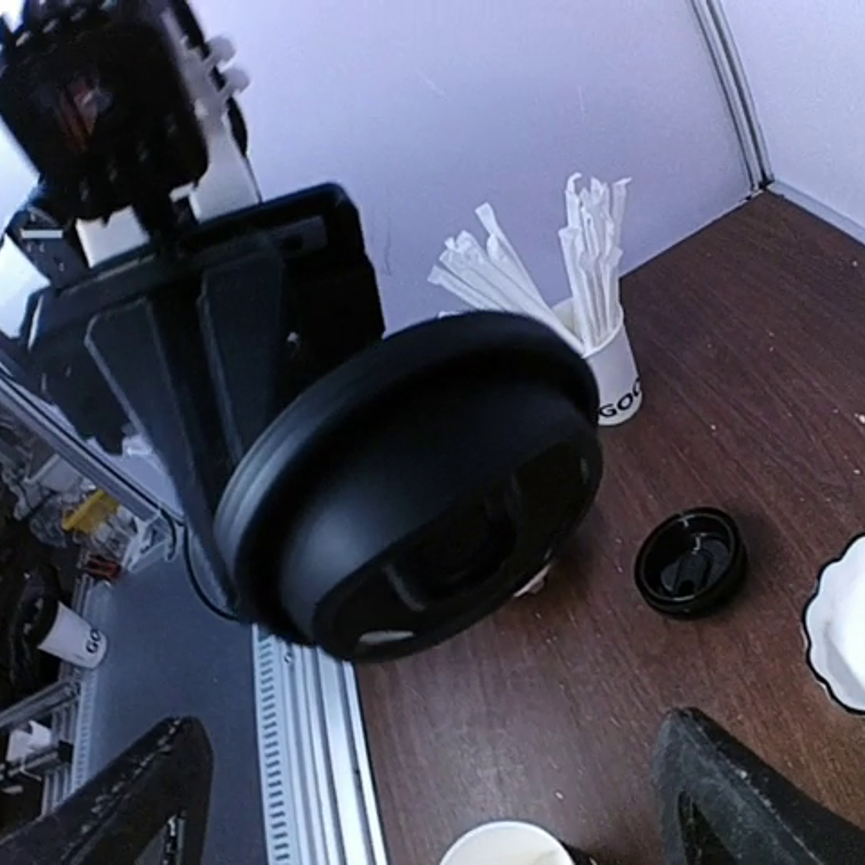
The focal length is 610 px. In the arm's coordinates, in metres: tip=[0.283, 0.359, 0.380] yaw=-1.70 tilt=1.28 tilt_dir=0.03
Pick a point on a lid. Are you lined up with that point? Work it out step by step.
Lid: at (413, 487)
Spot straight below the gripper: (699, 861)
Gap right in the image ≈ 0.014 m (measured in the arm's xy plane; from this camera angle, the point appears left of the landing spot)
Gap up in the image ≈ 0.031 m
Image right, in the arm's axes = (cos(yaw), sin(yaw)) = (cos(-1.70), sin(-1.70)) = (-0.129, -0.992)
Image up, in the arm's axes = (-sin(yaw), cos(yaw)) = (0.992, -0.129)
Move = gap right × image right + gap up × image up = 0.014 × (-0.129, -0.992) + 0.031 × (0.992, -0.129) = (0.029, -0.018) m
Goal = tip + move = (0.283, 0.359) + (0.029, -0.018) = (0.312, 0.341) m
Length of the move = √(0.029² + (-0.018)²) = 0.034 m
Lined up (within 0.02 m)? 0.034 ≥ 0.02, so no
